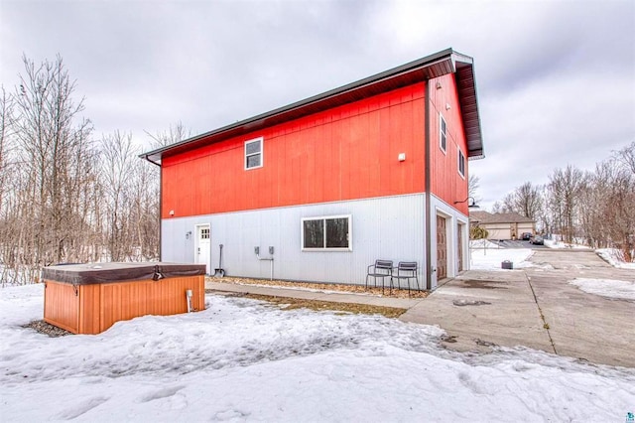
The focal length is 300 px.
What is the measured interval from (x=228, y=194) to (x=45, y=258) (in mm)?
6375

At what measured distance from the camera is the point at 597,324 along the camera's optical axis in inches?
175

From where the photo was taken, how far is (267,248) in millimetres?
10086

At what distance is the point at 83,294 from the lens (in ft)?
13.2

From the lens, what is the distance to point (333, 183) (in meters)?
8.84

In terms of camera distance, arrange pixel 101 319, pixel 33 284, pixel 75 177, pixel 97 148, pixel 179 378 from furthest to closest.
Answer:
pixel 97 148 → pixel 75 177 → pixel 33 284 → pixel 101 319 → pixel 179 378

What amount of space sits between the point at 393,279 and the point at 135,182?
1557 centimetres

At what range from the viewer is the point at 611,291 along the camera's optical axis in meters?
7.17

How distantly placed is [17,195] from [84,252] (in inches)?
117

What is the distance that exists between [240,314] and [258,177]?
6098 millimetres

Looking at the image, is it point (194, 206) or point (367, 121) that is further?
point (194, 206)

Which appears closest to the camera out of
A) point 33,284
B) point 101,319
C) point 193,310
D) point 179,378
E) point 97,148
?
point 179,378

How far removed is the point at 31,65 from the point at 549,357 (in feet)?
51.1

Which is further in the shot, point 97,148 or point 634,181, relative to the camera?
point 634,181

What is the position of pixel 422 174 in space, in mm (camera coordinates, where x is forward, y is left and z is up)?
(7484, -2593, 922)

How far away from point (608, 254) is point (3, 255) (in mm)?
28509

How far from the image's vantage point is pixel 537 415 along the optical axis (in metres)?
2.00

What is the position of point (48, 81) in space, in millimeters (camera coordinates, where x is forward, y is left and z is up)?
(10562, 9419, 4527)

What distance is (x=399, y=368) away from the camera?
8.95 ft

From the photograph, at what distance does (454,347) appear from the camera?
3.48 meters

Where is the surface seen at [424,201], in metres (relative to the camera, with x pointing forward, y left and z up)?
(7.43, -2.62, 0.26)

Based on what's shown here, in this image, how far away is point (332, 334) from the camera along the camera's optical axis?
3963 mm
